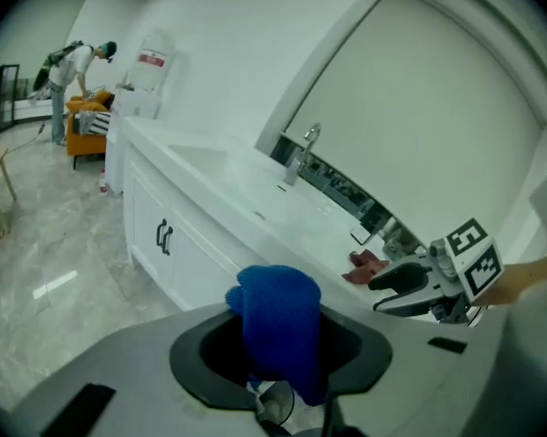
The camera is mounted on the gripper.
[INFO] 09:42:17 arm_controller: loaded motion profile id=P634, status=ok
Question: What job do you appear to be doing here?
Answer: Handling cloths at a sink counter, perhaps to wipe it

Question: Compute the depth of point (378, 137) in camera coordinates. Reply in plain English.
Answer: The depth is 0.635 m.

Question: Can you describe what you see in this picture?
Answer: My gripper is holding a blue cloth near a white counter with a faucet and cabinet doors, with another gripper by a reddish-brown cloth on the right and a person leaning over an orange chair in the background.

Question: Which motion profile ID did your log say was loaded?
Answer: P634

